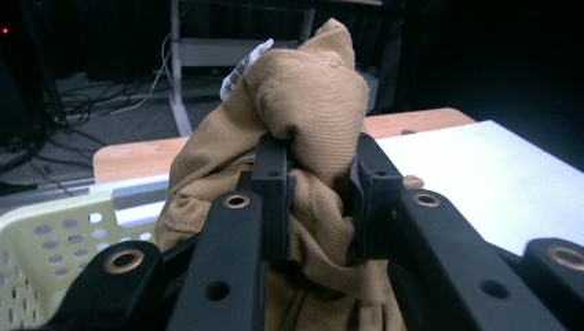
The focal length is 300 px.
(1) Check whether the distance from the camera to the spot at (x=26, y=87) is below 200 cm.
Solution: Yep
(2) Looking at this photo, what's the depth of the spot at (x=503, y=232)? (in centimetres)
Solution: Around 40.1 cm
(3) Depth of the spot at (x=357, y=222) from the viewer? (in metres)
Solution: Around 0.090 m
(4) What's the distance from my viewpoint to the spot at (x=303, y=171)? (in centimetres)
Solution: Around 9.9 cm
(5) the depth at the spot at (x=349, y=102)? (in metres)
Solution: Around 0.098 m
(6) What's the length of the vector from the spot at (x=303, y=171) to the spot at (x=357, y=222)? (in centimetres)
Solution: Around 2.4 cm
